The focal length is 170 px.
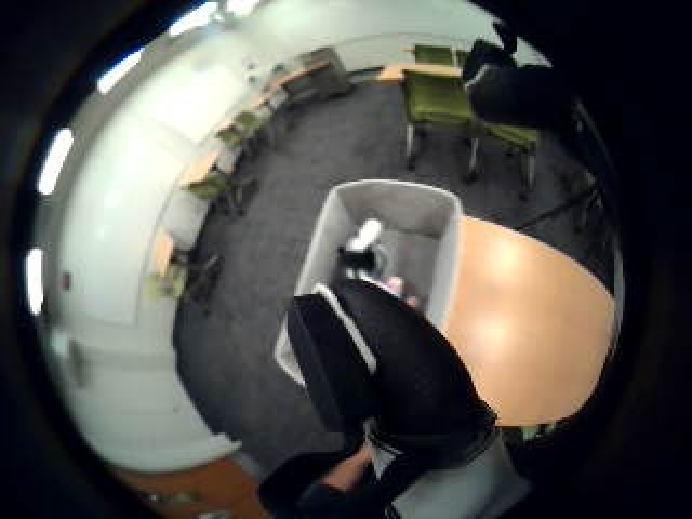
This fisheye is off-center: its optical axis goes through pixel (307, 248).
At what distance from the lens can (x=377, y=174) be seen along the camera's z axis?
48.72 inches

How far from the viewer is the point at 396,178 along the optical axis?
44.81 inches
